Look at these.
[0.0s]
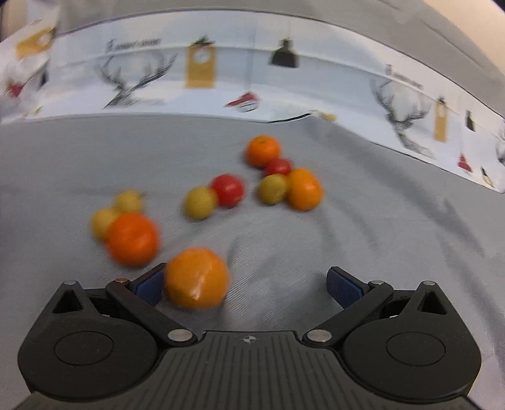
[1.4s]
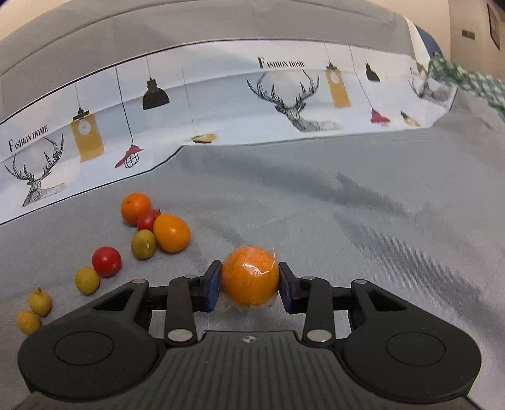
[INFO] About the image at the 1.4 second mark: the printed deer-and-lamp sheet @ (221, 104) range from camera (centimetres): 46.1
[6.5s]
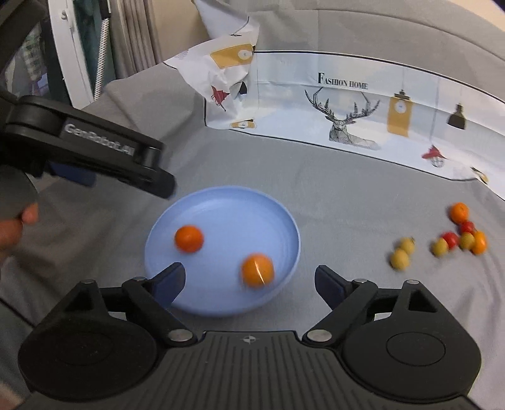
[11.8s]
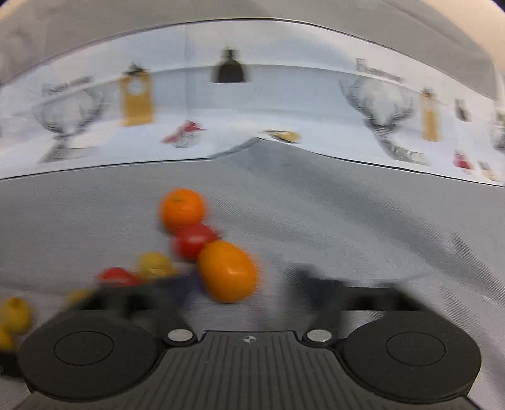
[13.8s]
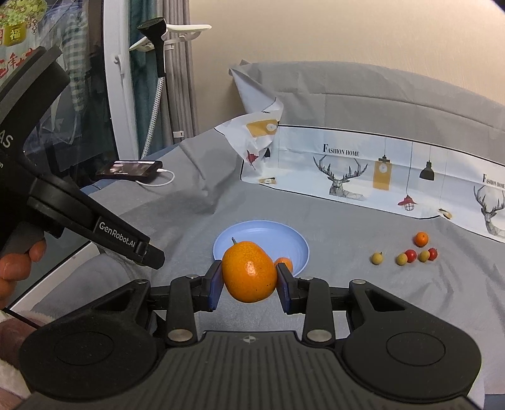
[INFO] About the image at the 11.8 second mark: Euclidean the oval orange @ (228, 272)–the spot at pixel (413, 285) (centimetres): 13.9
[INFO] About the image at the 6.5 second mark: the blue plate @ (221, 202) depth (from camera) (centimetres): 35.3
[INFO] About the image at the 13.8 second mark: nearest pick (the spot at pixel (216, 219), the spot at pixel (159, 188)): spot at pixel (159, 188)
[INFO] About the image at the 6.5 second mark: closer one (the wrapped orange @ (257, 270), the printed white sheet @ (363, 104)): wrapped orange
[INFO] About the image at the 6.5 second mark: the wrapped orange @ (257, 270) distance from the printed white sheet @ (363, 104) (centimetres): 49.4
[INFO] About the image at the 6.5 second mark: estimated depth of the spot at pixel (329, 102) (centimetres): 53.3
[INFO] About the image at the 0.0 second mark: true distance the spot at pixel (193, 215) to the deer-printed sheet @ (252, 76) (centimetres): 36.5
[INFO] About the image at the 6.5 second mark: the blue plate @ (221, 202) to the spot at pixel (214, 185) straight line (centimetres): 6.4
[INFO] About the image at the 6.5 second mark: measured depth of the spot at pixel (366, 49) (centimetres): 41.4
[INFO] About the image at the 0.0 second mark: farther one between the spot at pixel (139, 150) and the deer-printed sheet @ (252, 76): deer-printed sheet @ (252, 76)
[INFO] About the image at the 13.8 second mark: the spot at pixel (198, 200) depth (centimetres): 56.3
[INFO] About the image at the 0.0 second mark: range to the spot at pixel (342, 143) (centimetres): 31.4
